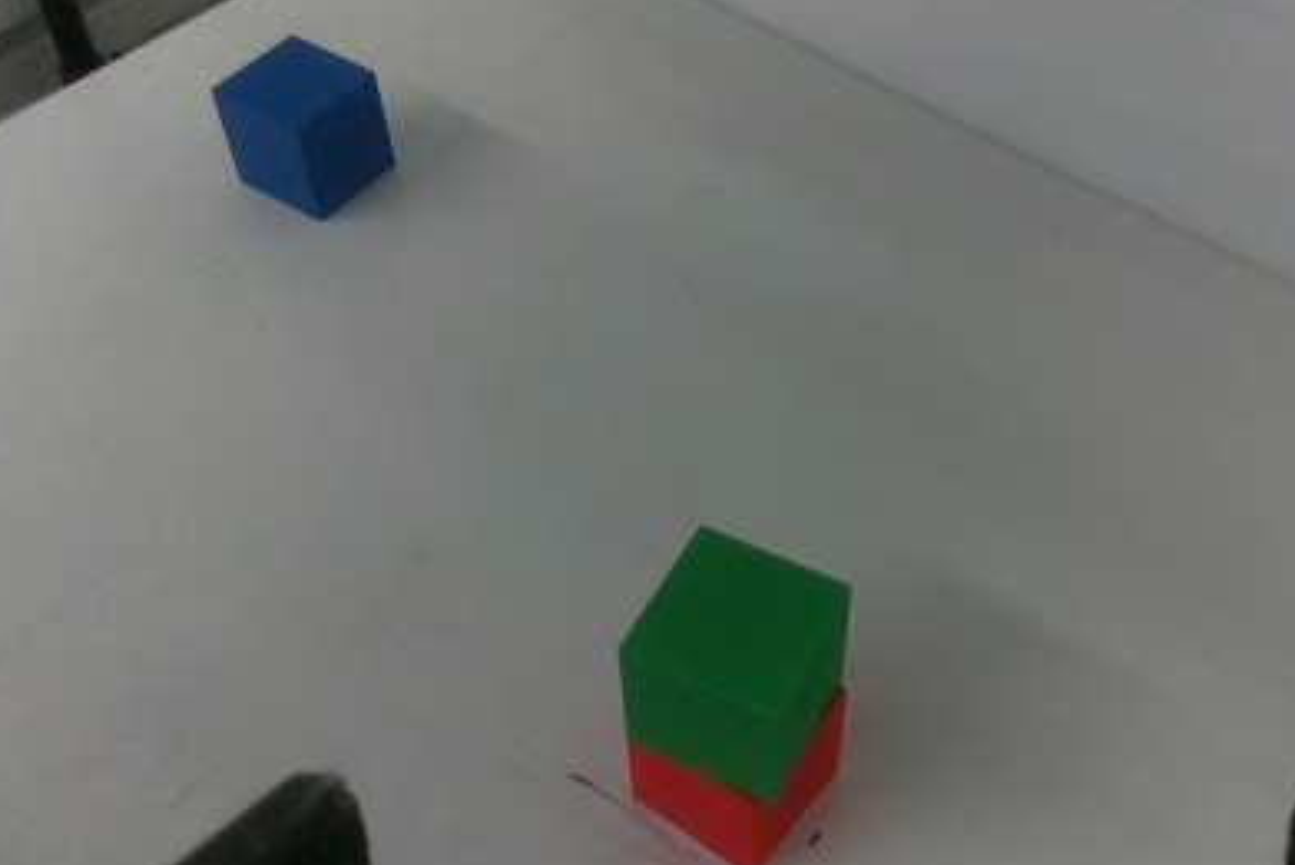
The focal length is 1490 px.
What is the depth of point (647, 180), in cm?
69.9
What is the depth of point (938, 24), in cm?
70.3
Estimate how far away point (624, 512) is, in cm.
57.1
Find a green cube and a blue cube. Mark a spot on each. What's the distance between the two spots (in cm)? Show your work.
Green cube: at (733, 647), depth ≈ 41.4 cm
Blue cube: at (299, 107), depth ≈ 64.2 cm
Difference in the image plane ≈ 27.7 cm
Depth difference = 64.2 − 41.4 = 22.8 cm
Distance = √(difference in the image plane² + depth difference²) = √(27.7² + 22.8²) = 35.9 cm
